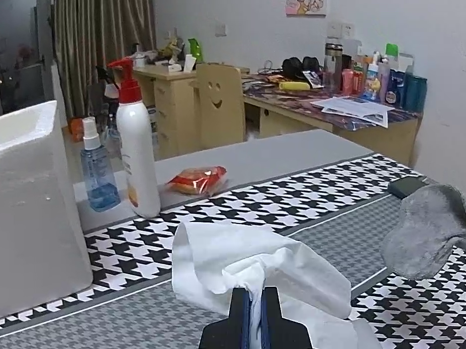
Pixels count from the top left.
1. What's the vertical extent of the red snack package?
Approximately 28 millimetres.
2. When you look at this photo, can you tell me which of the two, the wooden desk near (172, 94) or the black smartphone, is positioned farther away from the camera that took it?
The wooden desk.
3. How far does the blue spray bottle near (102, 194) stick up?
Approximately 121 millimetres.
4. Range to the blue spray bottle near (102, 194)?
Approximately 391 millimetres.
